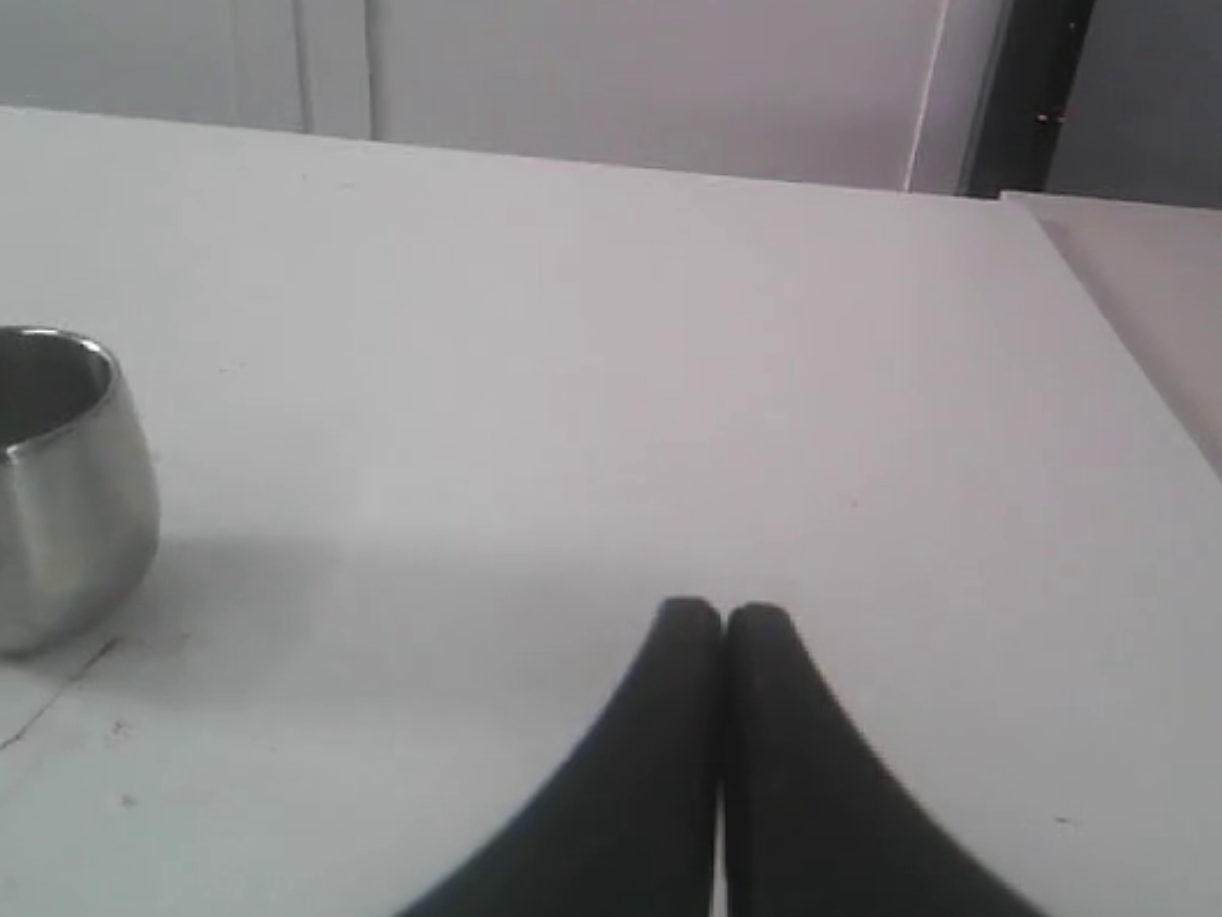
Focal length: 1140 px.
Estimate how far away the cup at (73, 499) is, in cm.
34.8
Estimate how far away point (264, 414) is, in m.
0.481
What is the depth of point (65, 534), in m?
0.334
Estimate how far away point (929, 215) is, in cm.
76.6
